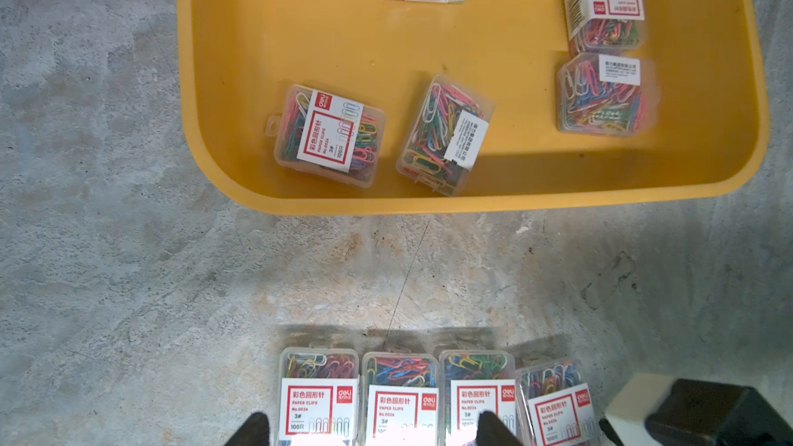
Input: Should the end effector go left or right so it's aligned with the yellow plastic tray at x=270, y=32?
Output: It's left for the yellow plastic tray at x=270, y=32.
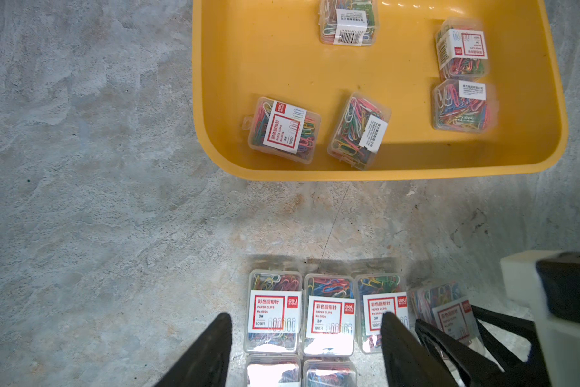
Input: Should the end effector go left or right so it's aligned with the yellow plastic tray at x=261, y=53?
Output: It's left for the yellow plastic tray at x=261, y=53.
